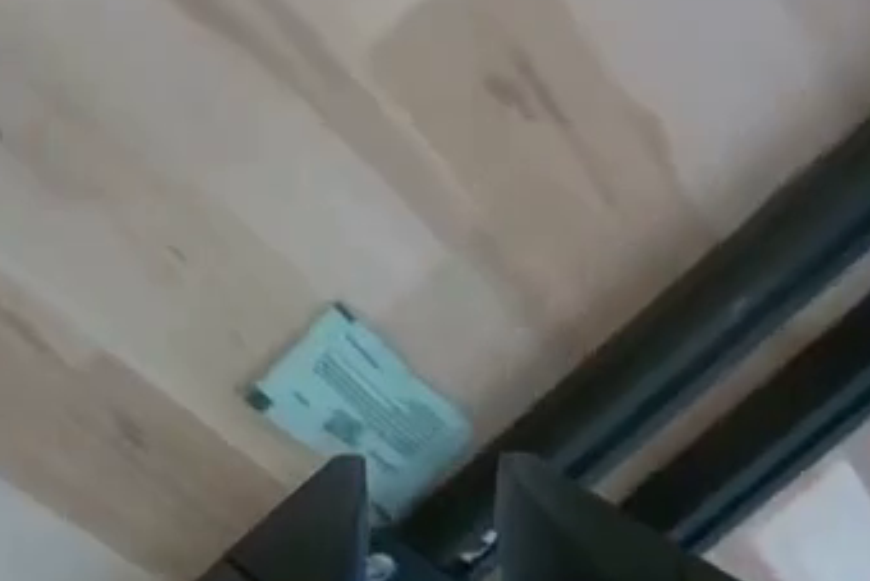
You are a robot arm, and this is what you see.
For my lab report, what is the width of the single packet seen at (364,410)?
approximately 32 mm

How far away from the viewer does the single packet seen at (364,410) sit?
approximately 222 mm

